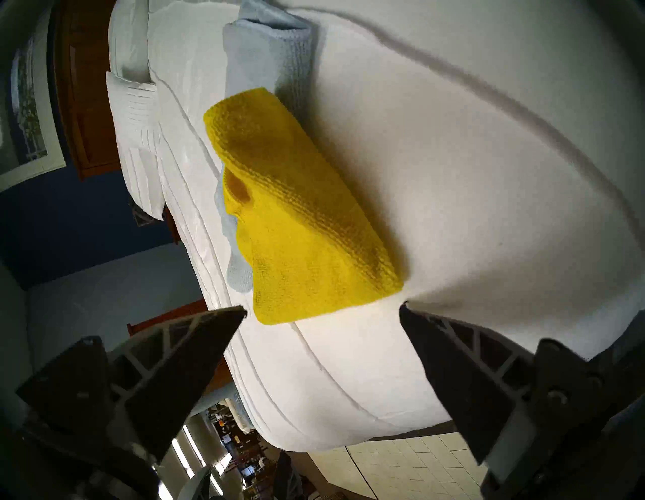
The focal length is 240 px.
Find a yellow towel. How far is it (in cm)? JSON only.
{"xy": [341, 275], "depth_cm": 12.2}
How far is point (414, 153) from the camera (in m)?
0.096
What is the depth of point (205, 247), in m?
0.626
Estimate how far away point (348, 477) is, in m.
2.655
